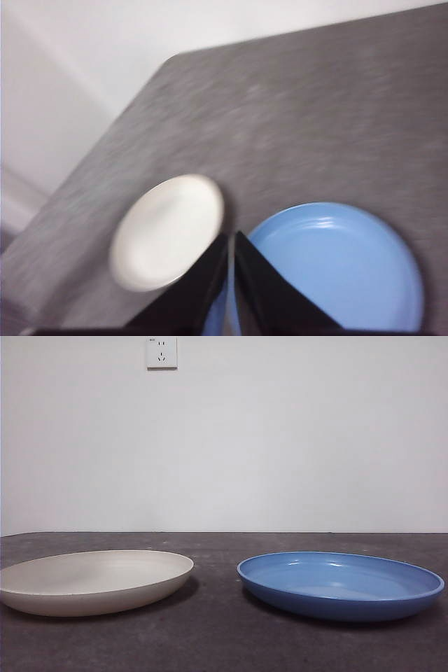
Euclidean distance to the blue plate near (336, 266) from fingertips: 0.28 m
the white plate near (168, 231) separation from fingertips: 0.41 m
